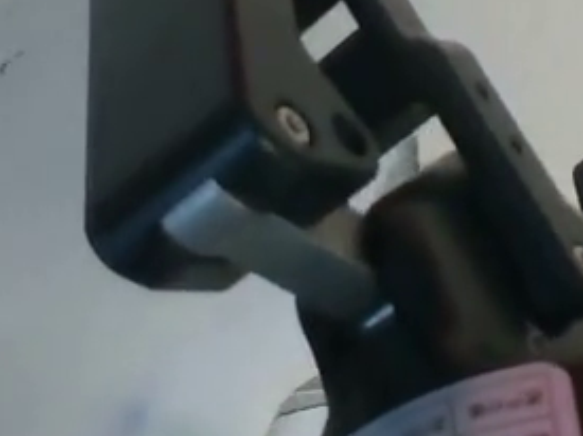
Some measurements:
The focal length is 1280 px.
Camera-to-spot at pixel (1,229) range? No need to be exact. 54 cm
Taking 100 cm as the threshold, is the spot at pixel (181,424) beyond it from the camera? no
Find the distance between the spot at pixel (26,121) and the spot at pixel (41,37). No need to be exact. 4 cm
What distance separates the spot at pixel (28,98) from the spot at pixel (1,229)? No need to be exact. 8 cm
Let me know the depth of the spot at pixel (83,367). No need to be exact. 62 cm
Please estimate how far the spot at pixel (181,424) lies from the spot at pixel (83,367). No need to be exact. 6 cm
